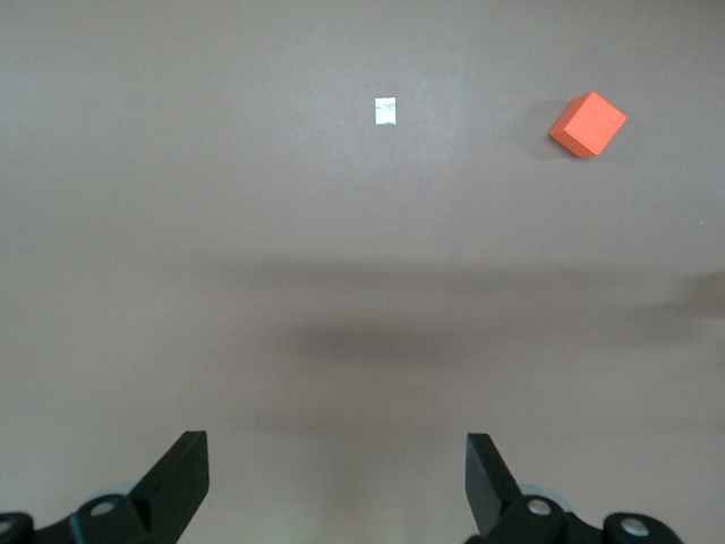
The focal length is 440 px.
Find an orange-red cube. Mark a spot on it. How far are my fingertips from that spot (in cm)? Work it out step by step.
Where the fingertips would meet: at (338, 443), depth ~ 16.4 cm
Orange-red cube: at (590, 121), depth ~ 47.1 cm
Ahead = object depth - fingertip depth = 47.1 - 16.4 = 30.7 cm
Right of the fingertips ~ 25.3 cm
Down from the fingertips ~ -23.0 cm
Total distance = sqrt(ahead**2 + right**2 + down**2) = sqrt(30.7**2 + 25.3**2 + (-23.0)**2) = 46.0 cm
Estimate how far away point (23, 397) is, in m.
0.631
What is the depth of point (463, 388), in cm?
60.0
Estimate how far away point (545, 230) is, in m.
0.545
